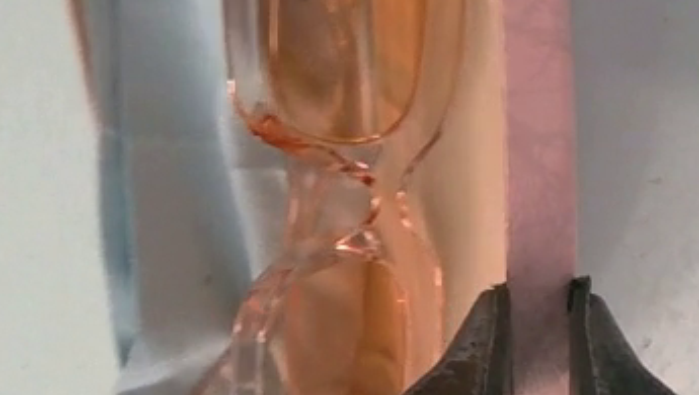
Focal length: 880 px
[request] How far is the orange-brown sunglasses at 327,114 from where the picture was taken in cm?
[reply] 18 cm
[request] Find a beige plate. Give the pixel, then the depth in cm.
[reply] no beige plate in this image
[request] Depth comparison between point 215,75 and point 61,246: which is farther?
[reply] point 61,246
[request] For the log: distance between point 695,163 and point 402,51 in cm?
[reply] 7 cm
